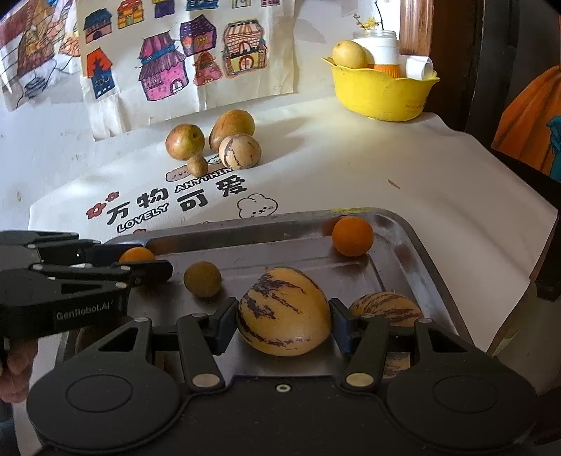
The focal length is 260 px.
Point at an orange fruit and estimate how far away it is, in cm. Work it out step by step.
Location: (353, 233)
Edge pixels: (334, 227), (371, 246)
Span in the image = √((371 − 334)² + (246 − 227)²) = 42 px
True span ≈ 3.4 cm
Depth = focal length × true span / span in the image = 260 × 3.4 / 42 = 21.0 cm
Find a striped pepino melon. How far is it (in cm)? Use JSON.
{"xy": [283, 314], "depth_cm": 11.7}
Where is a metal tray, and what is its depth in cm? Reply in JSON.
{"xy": [242, 247], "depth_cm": 22.6}
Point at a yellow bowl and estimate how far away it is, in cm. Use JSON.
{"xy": [369, 92], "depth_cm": 35.4}
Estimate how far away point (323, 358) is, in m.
0.158
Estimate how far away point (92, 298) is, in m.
0.107
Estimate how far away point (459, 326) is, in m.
0.143
